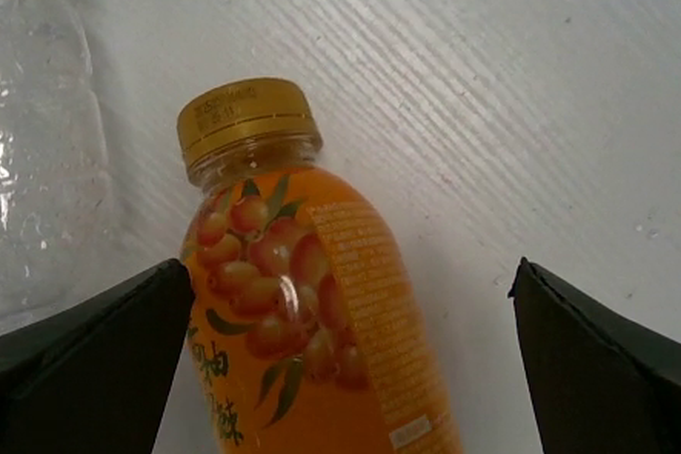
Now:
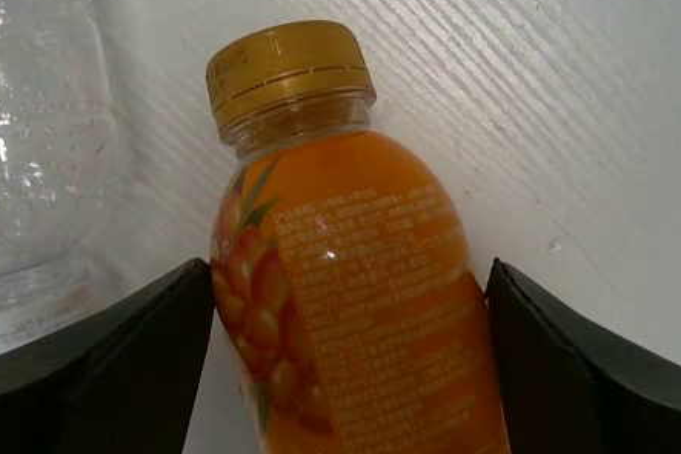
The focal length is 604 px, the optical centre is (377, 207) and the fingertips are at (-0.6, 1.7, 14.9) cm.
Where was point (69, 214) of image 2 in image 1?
[67, 261]
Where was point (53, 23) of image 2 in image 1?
[57, 94]
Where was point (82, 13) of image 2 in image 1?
[84, 85]
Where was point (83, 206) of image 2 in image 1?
[80, 255]
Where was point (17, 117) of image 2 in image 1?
[26, 176]
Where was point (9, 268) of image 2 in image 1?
[12, 309]
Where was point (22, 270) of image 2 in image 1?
[23, 311]
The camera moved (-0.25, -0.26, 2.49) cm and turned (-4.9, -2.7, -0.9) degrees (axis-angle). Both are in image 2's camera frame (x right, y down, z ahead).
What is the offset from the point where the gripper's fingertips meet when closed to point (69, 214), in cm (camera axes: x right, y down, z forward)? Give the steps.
Match in image 1: (67, 261)
Lens distortion: small
With the camera's turn undone = (67, 261) rotated by (4.9, 2.7, 0.9) degrees = (103, 204)
Shift in x = 103 - 69 = 34 px
Pixels from centre = 103 - 377 = -274 px
Depth = (focal length × move right - pixels from centre × move ahead) / shift = (604 × (-0.25) - (-274) × 2.49) / 34 = (-151 - (-682.26)) / 34 = 531.26 / 34 = 15.6 cm
Right of the camera = (x - centre x) × depth / focal length = (69 - 377) × 15.6 / 604 = -8.0 cm
Down from the camera = (y - centre y) × depth / focal length = (214 - 207) × 15.6 / 604 = 0.2 cm
From the fingertips = (right, down, depth) - fingertips = (-8.0, 0.2, 15.6) - (-0.6, 1.7, 14.9) = (-7.4, -1.5, 0.7) cm
Between the fingers? no
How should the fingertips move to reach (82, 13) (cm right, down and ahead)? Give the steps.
Match in image 1: (84, 85)
Lens distortion: small
With the camera's turn undone = (84, 85) rotated by (4.9, 2.7, 0.9) degrees = (115, 29)
Shift in x = 115 - 82 = 33 px
Pixels from centre = 115 - 377 = -262 px
Depth = (focal length × move right - pixels from centre × move ahead) / shift = (604 × (-0.25) - (-262) × 2.49) / 33 = (-151 - (-652.38)) / 33 = 501.38 / 33 = 15.2 cm
Right of the camera = (x - centre x) × depth / focal length = (82 - 377) × 15.2 / 604 = -7.4 cm
Down from the camera = (y - centre y) × depth / focal length = (13 - 207) × 15.2 / 604 = -4.9 cm
From the fingertips = (right, down, depth) - fingertips = (-7.4, -4.9, 15.2) - (-0.6, 1.7, 14.9) = (-6.8, -6.6, 0.3) cm
Between the fingers? no
